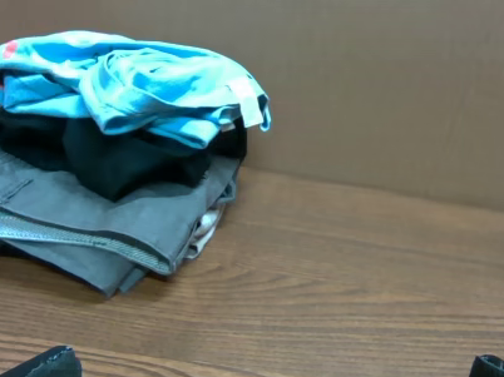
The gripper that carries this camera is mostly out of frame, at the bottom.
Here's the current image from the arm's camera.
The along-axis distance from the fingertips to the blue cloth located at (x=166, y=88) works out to 0.28 meters.
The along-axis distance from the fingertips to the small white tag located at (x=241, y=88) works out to 0.33 meters.
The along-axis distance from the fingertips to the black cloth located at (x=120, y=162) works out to 0.24 meters.
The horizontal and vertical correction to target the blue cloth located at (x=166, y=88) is 0.09 meters to the left and 0.03 meters up.
